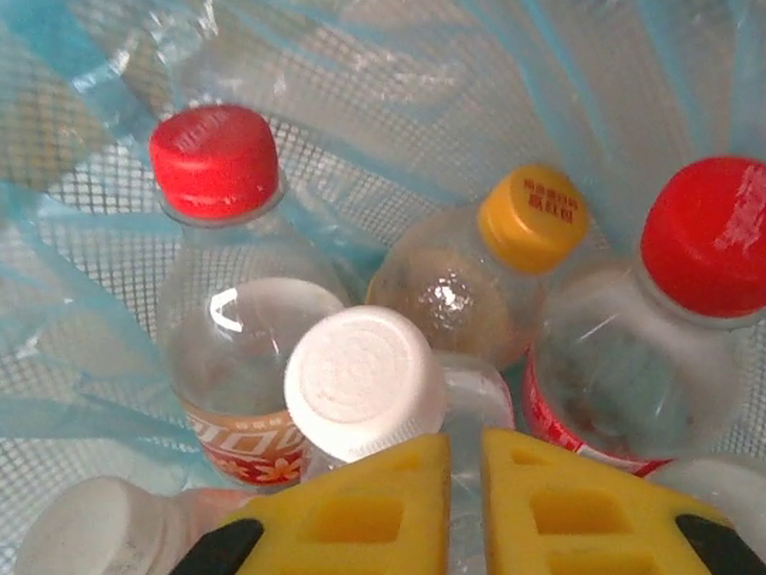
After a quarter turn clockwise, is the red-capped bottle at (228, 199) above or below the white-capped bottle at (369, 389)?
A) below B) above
B

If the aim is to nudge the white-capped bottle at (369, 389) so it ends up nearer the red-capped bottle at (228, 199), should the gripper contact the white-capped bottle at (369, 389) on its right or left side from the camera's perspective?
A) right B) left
A

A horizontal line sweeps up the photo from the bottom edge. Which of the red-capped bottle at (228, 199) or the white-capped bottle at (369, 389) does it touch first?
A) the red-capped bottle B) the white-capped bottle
B

